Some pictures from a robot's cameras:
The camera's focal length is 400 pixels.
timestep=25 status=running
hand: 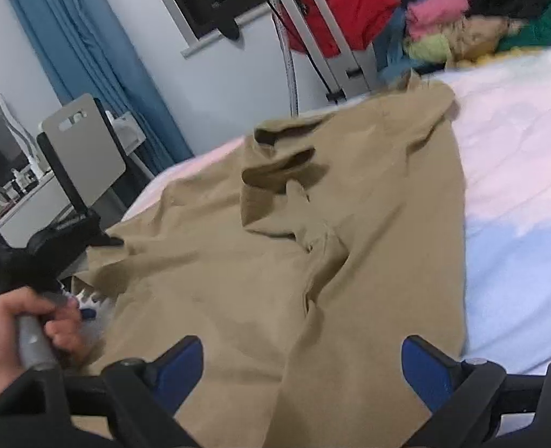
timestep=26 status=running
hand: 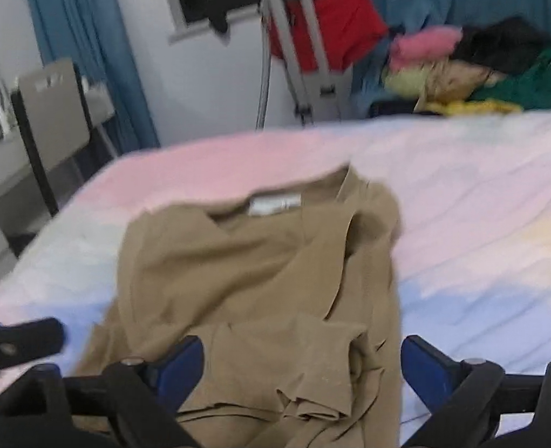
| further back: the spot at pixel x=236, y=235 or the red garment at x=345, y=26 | the red garment at x=345, y=26 |
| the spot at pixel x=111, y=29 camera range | 164.9 centimeters |
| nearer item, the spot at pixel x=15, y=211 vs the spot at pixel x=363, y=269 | the spot at pixel x=363, y=269 |
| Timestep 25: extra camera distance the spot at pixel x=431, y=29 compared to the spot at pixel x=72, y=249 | 77.9 centimeters |
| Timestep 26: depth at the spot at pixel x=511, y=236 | 31.2 centimeters |
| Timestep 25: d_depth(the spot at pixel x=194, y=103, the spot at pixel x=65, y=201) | 54.3 centimeters |
